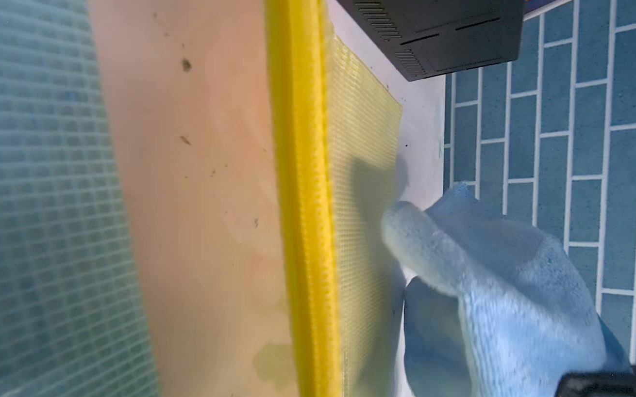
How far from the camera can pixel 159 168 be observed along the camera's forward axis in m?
0.086

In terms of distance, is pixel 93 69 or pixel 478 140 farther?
pixel 478 140

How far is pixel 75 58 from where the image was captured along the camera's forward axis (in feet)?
0.230

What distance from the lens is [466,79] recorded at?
0.549 m

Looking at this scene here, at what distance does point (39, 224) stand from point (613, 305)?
62.2 cm

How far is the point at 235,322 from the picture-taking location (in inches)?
4.21

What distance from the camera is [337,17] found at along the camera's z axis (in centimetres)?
17.7

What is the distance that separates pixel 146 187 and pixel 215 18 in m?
0.054

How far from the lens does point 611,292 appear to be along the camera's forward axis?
1.467ft

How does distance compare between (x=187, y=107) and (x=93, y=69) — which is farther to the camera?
(x=187, y=107)

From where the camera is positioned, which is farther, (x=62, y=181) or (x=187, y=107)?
(x=187, y=107)

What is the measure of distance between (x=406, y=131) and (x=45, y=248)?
0.281m

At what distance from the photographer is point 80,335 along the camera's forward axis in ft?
0.224

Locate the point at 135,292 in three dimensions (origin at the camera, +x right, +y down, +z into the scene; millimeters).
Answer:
(-45, 22, 79)

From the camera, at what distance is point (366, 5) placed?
0.589ft

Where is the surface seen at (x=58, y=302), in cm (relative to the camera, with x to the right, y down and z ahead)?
(-5.3, 2.0, 6.5)

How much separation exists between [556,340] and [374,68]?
7.23 inches

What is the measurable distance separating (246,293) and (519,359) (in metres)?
0.149

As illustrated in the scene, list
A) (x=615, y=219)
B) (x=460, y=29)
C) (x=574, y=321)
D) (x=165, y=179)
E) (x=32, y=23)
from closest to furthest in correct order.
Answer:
1. (x=32, y=23)
2. (x=165, y=179)
3. (x=574, y=321)
4. (x=460, y=29)
5. (x=615, y=219)

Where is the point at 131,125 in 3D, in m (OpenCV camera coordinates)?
(-0.045, -0.016, 0.080)

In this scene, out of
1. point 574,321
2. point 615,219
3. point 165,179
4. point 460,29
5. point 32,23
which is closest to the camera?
point 32,23

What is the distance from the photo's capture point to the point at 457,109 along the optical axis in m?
0.557

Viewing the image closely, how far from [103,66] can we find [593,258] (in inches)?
23.42
